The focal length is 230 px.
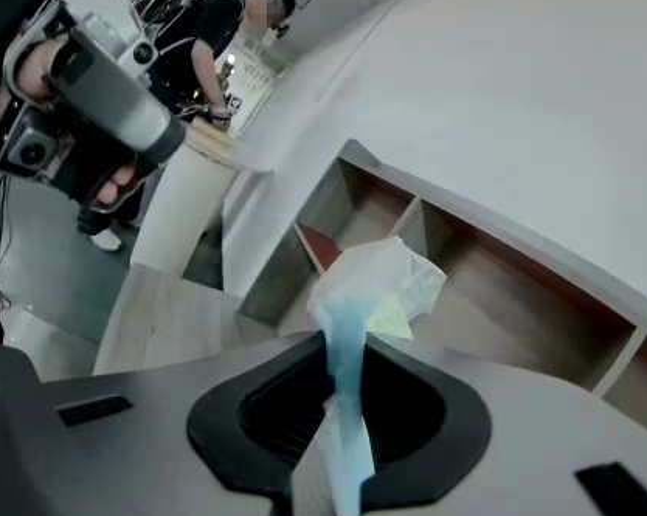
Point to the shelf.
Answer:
(515, 268)

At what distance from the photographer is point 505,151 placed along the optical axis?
347 millimetres

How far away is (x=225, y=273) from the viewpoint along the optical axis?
141.0 cm

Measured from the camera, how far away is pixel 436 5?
0.67 meters

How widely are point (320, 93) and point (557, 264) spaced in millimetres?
1632

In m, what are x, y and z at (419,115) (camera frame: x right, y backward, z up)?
(0.280, -0.565, 0.411)

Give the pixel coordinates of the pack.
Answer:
(376, 284)

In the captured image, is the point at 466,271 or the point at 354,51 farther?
the point at 354,51

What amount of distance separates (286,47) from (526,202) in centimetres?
484.4

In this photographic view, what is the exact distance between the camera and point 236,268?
4.208ft

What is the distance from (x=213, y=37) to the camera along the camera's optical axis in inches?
27.04

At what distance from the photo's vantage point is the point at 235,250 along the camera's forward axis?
1.43 metres

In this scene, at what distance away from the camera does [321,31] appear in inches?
89.73

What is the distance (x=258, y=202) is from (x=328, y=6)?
253.7 centimetres

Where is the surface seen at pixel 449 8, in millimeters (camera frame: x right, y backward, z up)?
(554, -589, 1097)

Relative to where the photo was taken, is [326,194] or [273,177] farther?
[273,177]

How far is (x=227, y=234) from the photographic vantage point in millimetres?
1737

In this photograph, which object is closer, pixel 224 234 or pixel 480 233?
pixel 480 233

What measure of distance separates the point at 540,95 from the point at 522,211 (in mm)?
283
